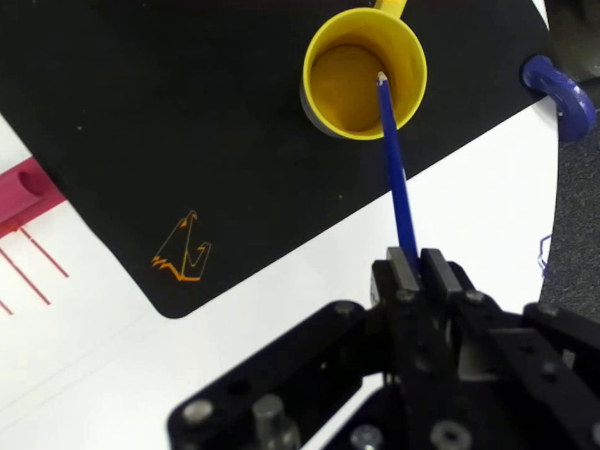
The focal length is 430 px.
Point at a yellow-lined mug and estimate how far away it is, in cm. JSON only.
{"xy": [364, 42], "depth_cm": 34.2}
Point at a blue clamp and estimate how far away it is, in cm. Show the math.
Location: (544, 79)
Endpoints: (534, 56), (584, 135)
Size in pixels = sqrt((584 - 534)**2 + (135 - 56)**2) = 93 px
Physical size ~ 8.7 cm
Depth = focal length * physical size / size in pixels = 430 * 8.7 / 93 = 40.2 cm
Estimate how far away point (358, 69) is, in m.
0.363
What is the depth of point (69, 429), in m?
0.416
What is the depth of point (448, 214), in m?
0.407
